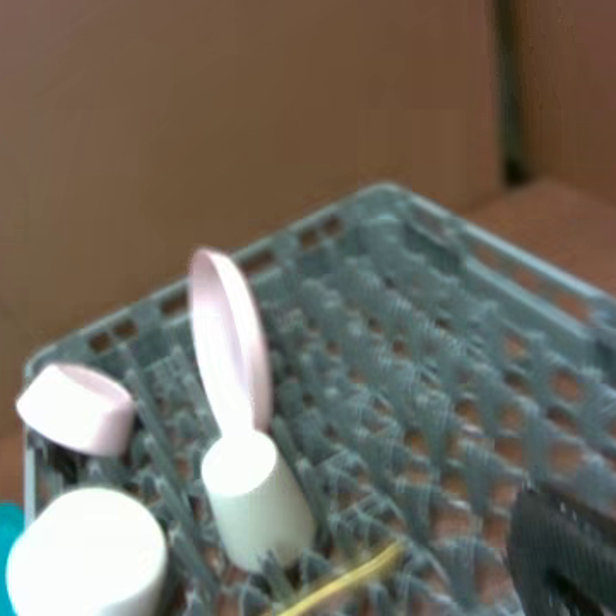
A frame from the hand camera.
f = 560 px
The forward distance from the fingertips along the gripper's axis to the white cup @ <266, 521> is 22.4 centimeters.
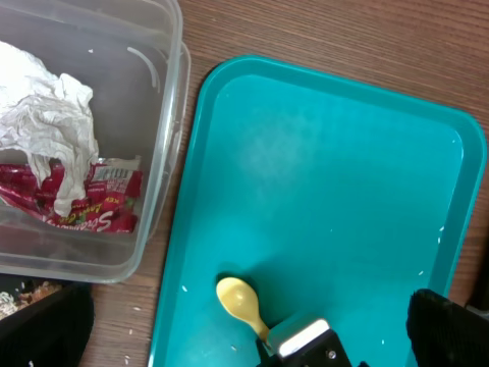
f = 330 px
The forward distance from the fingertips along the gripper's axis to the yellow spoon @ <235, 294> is 17.1 centimeters.
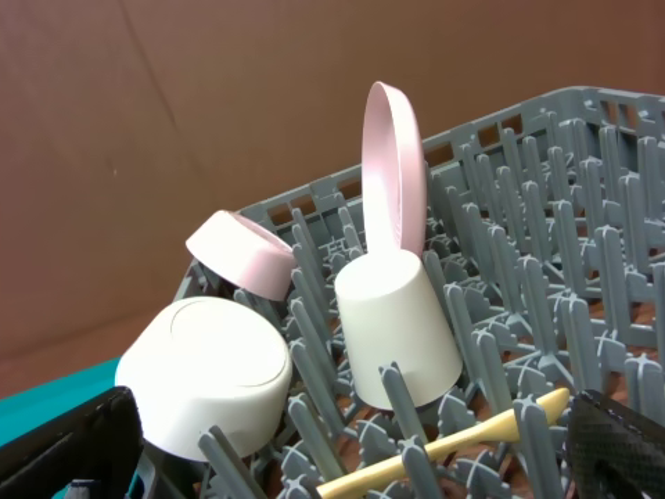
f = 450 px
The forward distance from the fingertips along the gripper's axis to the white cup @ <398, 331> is 15.3 centimeters.
